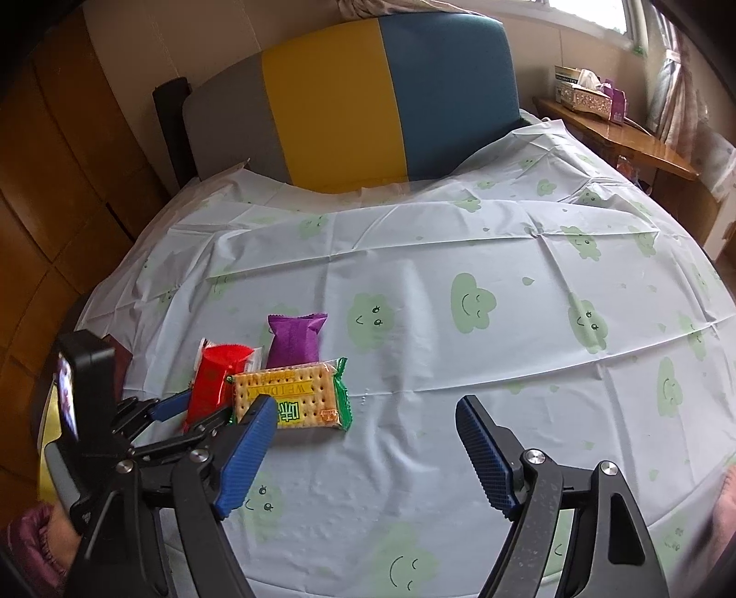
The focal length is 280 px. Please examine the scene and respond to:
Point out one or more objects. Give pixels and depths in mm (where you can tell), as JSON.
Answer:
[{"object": "wooden side table", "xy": [635, 142]}, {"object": "tissue box", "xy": [580, 92]}, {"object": "worktop", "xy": [461, 332], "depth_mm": 238}]

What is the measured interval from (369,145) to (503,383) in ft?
2.544

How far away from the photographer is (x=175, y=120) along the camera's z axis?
0.711 metres

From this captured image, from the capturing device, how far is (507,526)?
138 mm

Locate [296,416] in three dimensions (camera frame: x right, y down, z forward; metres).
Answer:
(-0.052, 0.073, 0.203)

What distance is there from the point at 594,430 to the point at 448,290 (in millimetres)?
188

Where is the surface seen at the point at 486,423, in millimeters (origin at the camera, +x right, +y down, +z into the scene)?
(42, 36, 89)

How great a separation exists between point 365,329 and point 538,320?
163 mm

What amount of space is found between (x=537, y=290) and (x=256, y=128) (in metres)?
0.903

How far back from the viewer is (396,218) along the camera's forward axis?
347 mm

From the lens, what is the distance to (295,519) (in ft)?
0.558

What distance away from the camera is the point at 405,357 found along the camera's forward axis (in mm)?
236

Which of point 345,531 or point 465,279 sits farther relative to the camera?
point 465,279

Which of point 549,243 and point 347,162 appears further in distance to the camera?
point 347,162

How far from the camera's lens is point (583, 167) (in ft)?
1.269

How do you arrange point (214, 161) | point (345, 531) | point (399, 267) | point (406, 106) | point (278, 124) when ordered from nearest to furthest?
point (345, 531) → point (399, 267) → point (406, 106) → point (278, 124) → point (214, 161)

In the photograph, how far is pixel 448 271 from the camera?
0.280 m

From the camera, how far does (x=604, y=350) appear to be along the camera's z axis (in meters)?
0.191
